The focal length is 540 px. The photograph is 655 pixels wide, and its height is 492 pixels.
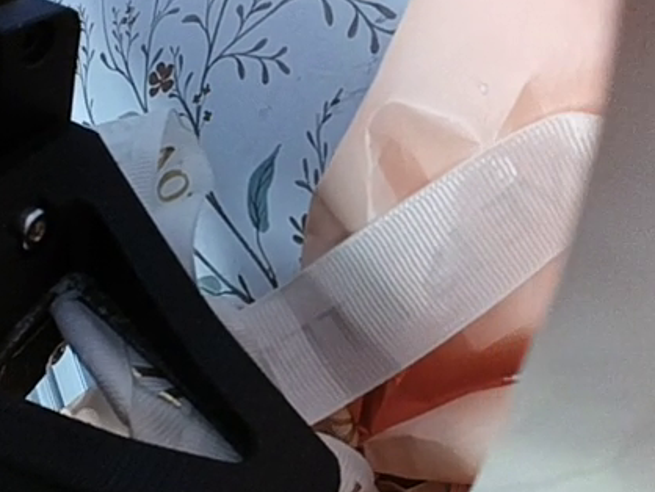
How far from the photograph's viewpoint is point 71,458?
0.194ft

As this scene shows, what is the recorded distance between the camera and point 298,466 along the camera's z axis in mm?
77

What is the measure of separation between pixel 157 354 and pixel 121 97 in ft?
0.569

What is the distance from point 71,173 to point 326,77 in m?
0.104

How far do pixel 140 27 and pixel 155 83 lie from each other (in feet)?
0.120

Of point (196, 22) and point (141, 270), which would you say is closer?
point (141, 270)

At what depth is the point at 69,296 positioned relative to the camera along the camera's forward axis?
0.287 feet

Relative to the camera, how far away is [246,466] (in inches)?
2.85

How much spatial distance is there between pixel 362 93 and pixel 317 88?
17 mm

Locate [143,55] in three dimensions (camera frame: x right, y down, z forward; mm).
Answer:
(-79, -85, 216)

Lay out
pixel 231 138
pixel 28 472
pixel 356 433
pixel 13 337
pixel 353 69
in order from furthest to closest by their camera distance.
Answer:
pixel 231 138, pixel 353 69, pixel 356 433, pixel 13 337, pixel 28 472

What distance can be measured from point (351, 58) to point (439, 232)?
96mm

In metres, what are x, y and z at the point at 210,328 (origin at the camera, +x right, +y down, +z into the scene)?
(-0.018, 0.013, 0.083)

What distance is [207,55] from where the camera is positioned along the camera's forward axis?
7.72 inches

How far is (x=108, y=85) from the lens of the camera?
0.743 ft

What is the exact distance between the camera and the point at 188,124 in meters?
0.196

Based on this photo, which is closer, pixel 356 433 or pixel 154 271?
pixel 154 271

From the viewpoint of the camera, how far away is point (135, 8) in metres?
0.225

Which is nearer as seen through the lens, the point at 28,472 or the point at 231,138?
the point at 28,472

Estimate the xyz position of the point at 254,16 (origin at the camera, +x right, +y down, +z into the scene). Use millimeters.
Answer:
(-26, -86, 187)

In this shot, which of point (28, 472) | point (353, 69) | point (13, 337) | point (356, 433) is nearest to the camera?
point (28, 472)

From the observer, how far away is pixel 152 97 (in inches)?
8.22

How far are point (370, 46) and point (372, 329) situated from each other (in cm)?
10.3
